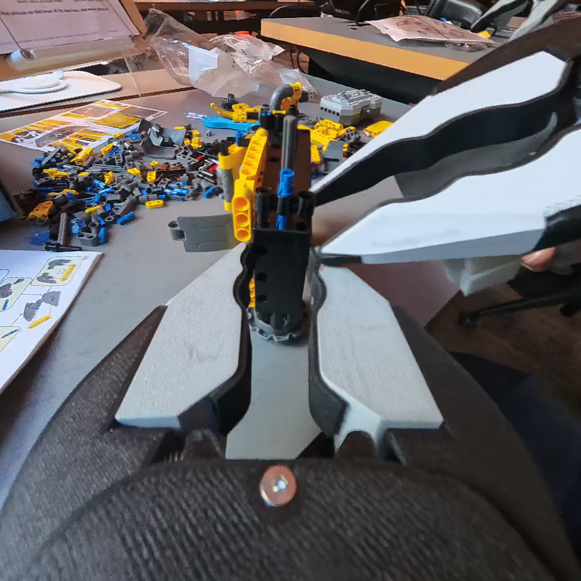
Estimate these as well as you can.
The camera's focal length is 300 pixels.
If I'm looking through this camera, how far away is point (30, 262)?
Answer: 0.220m
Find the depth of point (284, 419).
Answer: 0.162m
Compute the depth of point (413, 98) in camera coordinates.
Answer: 0.596m
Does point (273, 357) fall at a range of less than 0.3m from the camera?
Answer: yes
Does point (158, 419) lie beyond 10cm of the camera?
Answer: no
